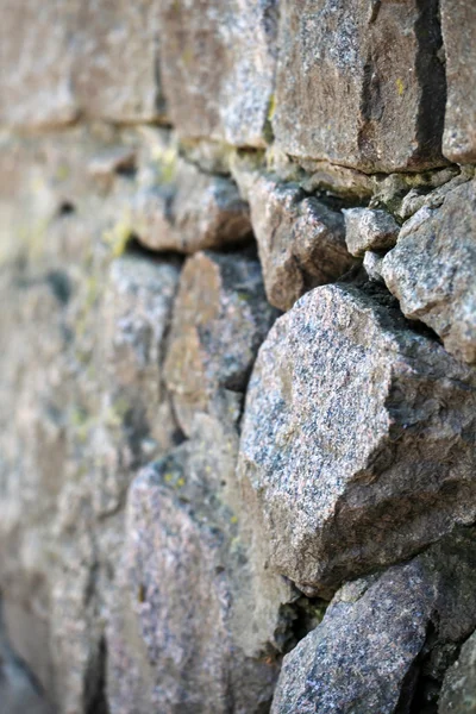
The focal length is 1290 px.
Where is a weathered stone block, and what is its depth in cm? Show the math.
Position in the image: (189, 595)
Edges: (185, 445), (196, 709)
Size in pixels = sqrt((196 - 185)**2 + (709 - 445)**2) = 264 px
True size ~ 27.0 cm
Distance = focal length * true size / size in pixels = 1290 * 27.0 / 264 = 131.9 cm
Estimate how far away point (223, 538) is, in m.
1.29
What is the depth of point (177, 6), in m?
1.42
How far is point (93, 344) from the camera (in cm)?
160.3
